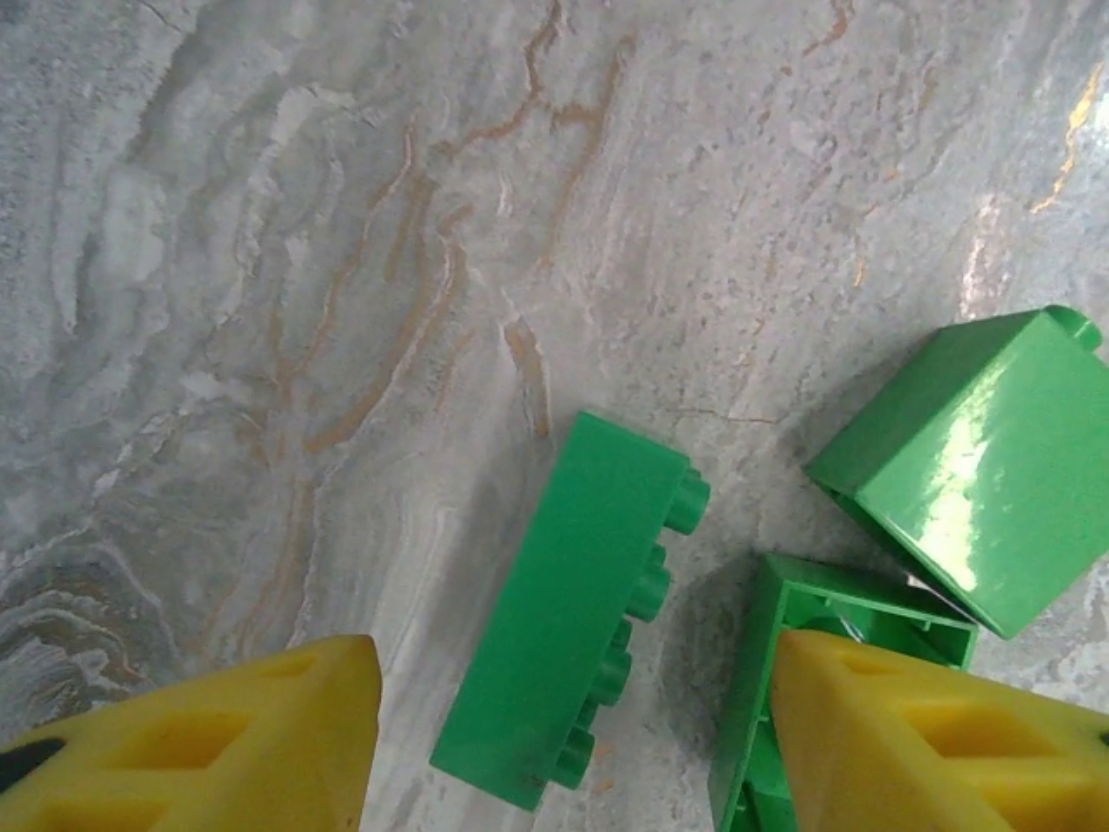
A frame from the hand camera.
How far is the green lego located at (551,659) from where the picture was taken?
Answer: 11.6 cm
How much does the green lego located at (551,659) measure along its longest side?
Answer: 6.8 cm
